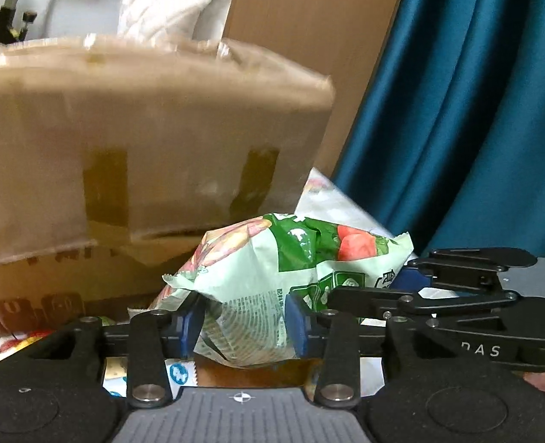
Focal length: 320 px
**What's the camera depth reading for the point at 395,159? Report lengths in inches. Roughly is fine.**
Roughly 27 inches.

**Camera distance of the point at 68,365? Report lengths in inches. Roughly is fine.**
Roughly 2 inches.

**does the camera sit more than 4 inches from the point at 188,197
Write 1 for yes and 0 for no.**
1

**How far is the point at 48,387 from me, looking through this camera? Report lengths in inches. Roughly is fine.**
Roughly 2 inches.

